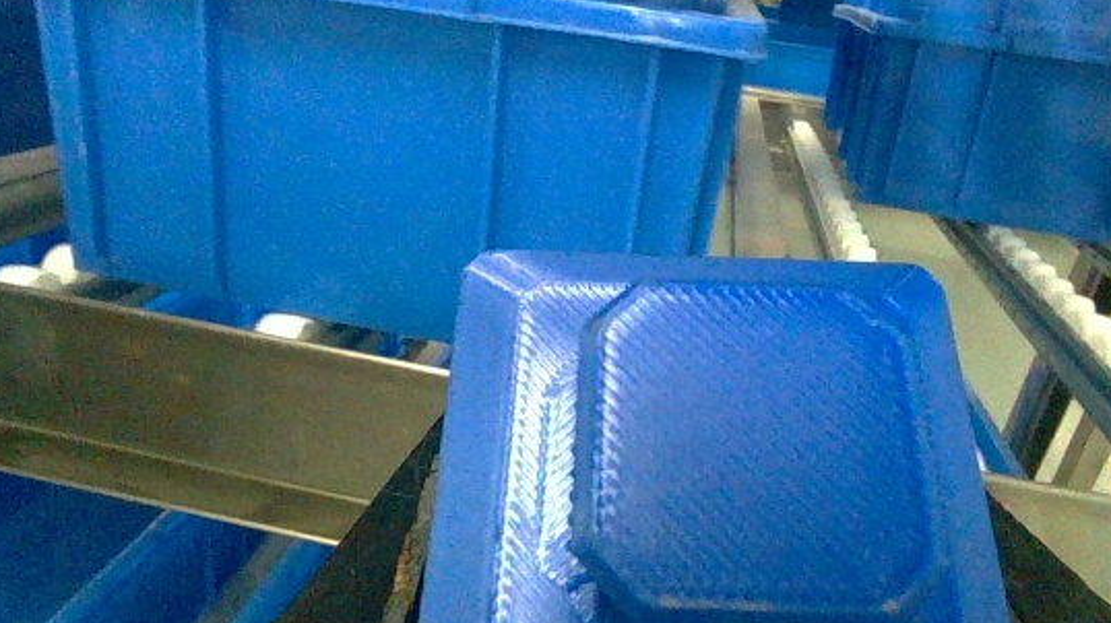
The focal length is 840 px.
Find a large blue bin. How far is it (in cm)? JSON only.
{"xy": [711, 512], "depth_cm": 6.0}
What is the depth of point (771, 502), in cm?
6.1
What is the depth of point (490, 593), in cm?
6.0
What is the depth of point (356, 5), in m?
0.355
